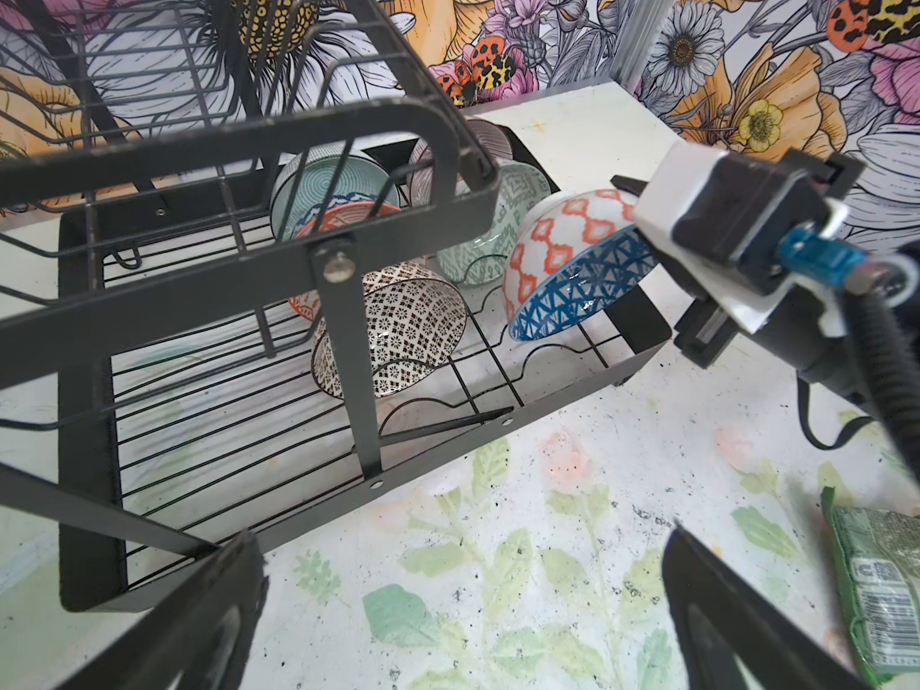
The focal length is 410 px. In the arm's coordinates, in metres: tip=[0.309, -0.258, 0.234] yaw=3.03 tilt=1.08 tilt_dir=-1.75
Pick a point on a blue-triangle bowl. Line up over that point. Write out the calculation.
Blue-triangle bowl: pixel (577, 282)
Going straight down, the gripper lands at: (422, 607)
Gap right in the image ≈ 0.077 m
Gap up in the image ≈ 0.144 m
Image right, in the arm's axes = (cos(yaw), sin(yaw)) = (cos(3.03), sin(3.03)) = (-0.994, 0.111)
Image up, in the arm's axes = (-sin(yaw), cos(yaw)) = (-0.111, -0.994)
Move = gap right × image right + gap up × image up = 0.077 × (-0.994, 0.111) + 0.144 × (-0.111, -0.994) = (-0.093, -0.135) m
Target = tip + move = (0.309, -0.258) + (-0.093, -0.135) = (0.216, -0.393) m
Length of the move = √((-0.093)² + (-0.135)²) = 0.164 m
Lined up before moving (within 0.02 m)? 0.164 ≥ 0.02, so no
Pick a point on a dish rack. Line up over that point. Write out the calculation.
Dish rack: pixel (214, 146)
Going straight down, the gripper lands at: (422, 607)
Gap right in the image ≈ -0.051 m
Gap up in the image ≈ 0.055 m
Image right, in the arm's axes = (cos(yaw), sin(yaw)) = (cos(3.03), sin(3.03)) = (-0.994, 0.111)
Image up, in the arm's axes = (-sin(yaw), cos(yaw)) = (-0.111, -0.994)
Move = gap right × image right + gap up × image up = -0.051 × (-0.994, 0.111) + 0.055 × (-0.111, -0.994) = (0.045, -0.060) m
Target = tip + move = (0.309, -0.258) + (0.045, -0.060) = (0.354, -0.318) m
Length of the move = √(0.045² + (-0.060)²) = 0.075 m
Lined up before moving (within 0.02 m)? 0.075 ≥ 0.02, so no
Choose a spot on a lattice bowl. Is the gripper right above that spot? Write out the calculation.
Lattice bowl: pixel (402, 327)
Going straight down, the gripper lands at: (422, 607)
Gap right in the image ≈ -0.028 m
Gap up in the image ≈ 0.186 m
Image right, in the arm's axes = (cos(yaw), sin(yaw)) = (cos(3.03), sin(3.03)) = (-0.994, 0.111)
Image up, in the arm's axes = (-sin(yaw), cos(yaw)) = (-0.111, -0.994)
Move = gap right × image right + gap up × image up = -0.028 × (-0.994, 0.111) + 0.186 × (-0.111, -0.994) = (0.007, -0.188) m
Target = tip + move = (0.309, -0.258) + (0.007, -0.188) = (0.316, -0.446) m
Length of the move = √(0.007² + (-0.188)²) = 0.188 m
Lined up (within 0.02 m)? 0.188 ≥ 0.02, so no
